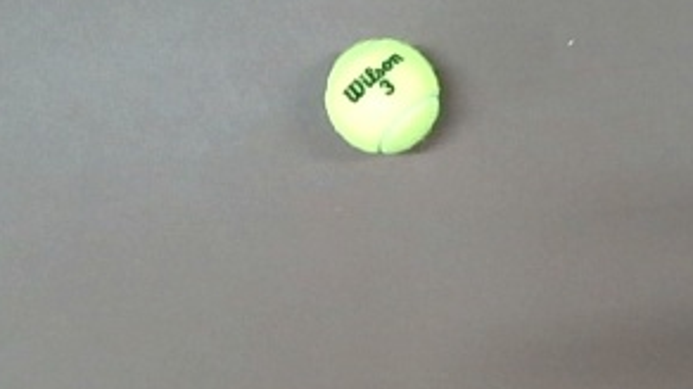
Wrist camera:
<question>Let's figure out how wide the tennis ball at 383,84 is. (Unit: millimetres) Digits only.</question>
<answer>66</answer>
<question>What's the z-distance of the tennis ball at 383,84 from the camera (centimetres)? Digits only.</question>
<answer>53.3</answer>
